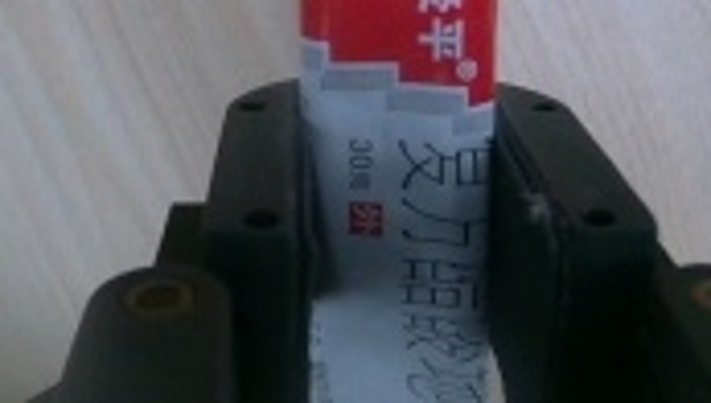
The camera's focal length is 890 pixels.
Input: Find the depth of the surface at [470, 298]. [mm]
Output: Roughly 91 mm from the viewpoint.
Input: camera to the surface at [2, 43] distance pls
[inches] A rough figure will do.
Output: It's about 6 in away.
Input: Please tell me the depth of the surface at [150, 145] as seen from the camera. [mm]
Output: 160 mm, roughly.
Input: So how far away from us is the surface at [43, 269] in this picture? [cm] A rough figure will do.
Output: About 17 cm.
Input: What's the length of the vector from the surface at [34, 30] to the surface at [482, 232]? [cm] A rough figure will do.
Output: I'd say 10 cm.
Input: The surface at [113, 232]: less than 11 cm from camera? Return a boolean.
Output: False
